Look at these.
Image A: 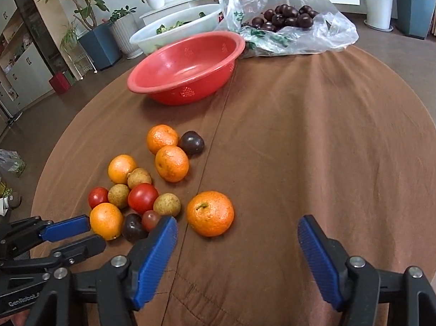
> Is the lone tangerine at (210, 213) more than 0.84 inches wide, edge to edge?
Yes
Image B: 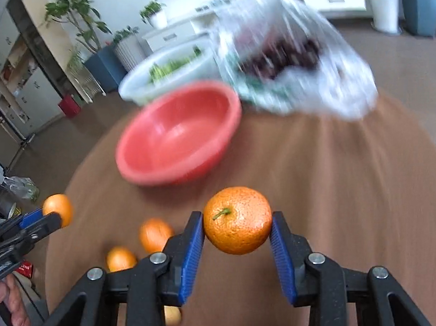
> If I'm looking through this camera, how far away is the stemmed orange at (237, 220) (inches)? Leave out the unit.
4.2
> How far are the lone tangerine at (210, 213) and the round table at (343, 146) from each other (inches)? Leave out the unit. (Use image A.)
5.9
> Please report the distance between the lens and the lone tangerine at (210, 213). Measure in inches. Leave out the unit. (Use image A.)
6.5
